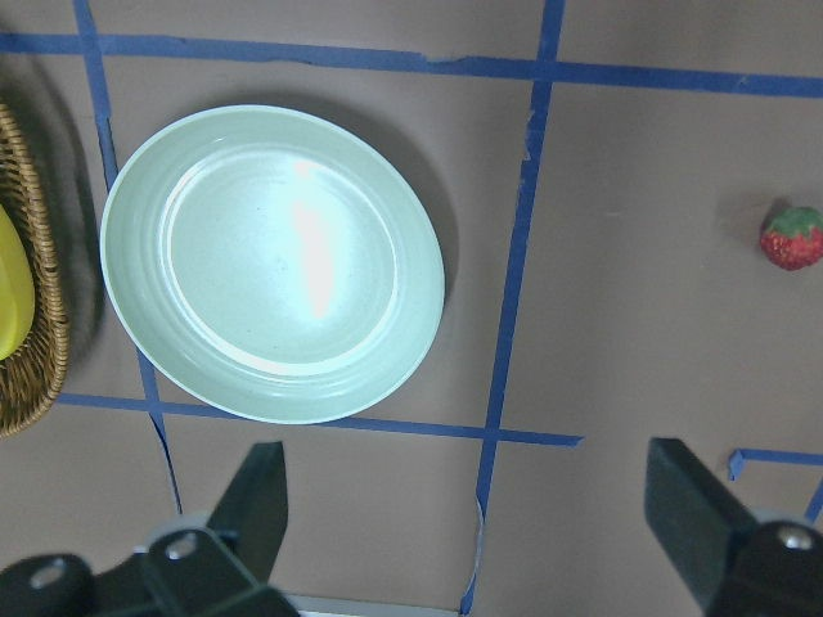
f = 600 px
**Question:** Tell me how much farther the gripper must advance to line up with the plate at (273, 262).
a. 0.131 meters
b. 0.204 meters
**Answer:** b

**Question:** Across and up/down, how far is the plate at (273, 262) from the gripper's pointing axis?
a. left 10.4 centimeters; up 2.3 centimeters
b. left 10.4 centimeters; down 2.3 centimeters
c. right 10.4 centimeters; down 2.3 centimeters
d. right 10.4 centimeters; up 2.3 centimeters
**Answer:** a

